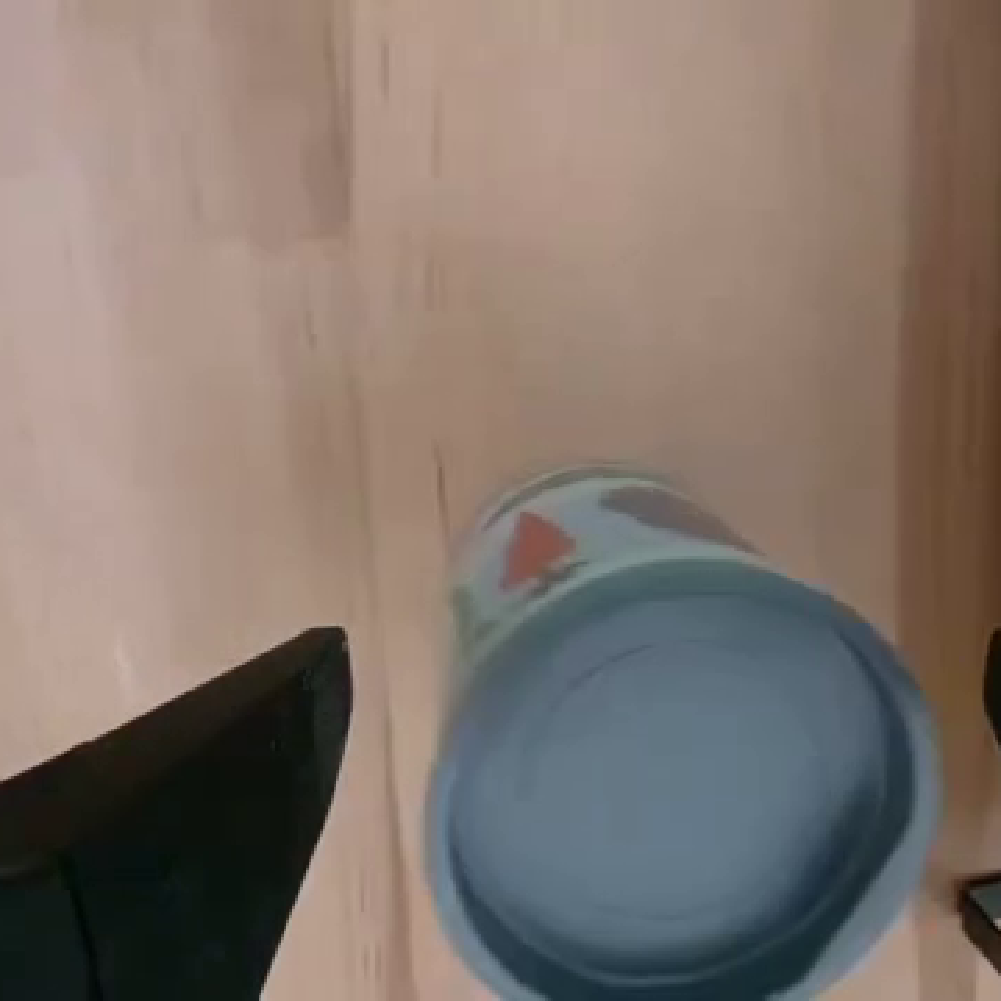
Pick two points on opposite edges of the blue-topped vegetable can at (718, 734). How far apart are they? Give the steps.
Actual size: about 6.0 cm
Endpoints: (440, 734), (930, 734)
Size in pixels = 930 - 440 = 490 px
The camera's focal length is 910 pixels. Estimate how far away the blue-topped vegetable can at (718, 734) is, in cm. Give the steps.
Depth = focal length * actual size / size in pixels = 910 * 6.0 / 490 = 11.1 cm
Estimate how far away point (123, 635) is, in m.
0.18
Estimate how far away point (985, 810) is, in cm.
21.4
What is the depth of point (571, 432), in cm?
18.1
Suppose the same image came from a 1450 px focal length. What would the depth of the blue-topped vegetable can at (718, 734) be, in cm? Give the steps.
Depth = focal length * actual size / size in pixels = 1450 * 6.0 / 490 = 17.8 cm
